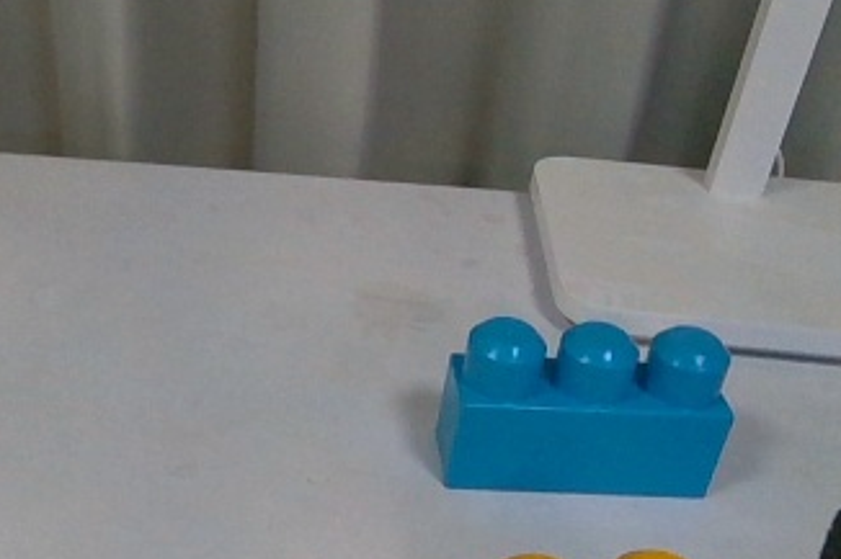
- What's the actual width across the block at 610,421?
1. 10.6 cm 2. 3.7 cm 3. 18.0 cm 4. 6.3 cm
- 4
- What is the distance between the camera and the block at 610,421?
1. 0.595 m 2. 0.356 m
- 2
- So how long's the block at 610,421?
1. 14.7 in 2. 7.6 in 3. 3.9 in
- 3
